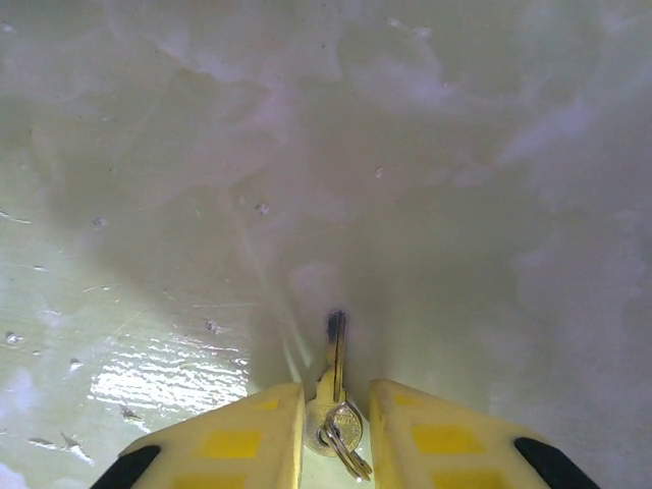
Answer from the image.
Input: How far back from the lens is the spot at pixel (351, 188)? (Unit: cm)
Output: 9.4
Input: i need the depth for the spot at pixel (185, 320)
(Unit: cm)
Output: 9.9
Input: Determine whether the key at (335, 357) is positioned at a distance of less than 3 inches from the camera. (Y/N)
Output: N.
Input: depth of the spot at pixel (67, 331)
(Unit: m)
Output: 0.102
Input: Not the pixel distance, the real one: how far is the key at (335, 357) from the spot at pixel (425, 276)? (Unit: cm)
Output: 2.9
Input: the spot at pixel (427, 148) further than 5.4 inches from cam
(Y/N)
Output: N.
